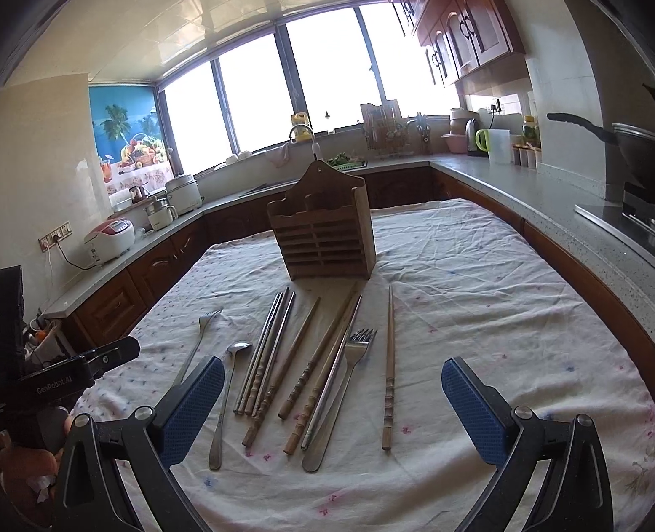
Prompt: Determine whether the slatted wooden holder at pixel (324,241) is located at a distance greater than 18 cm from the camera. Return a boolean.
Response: True

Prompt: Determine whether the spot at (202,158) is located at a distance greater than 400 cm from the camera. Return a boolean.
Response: False

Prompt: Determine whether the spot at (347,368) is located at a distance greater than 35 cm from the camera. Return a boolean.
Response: False

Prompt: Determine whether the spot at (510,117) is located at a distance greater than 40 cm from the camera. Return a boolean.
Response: True

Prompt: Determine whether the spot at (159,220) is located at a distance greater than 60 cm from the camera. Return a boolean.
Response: True

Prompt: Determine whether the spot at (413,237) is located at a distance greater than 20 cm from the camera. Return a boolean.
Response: True

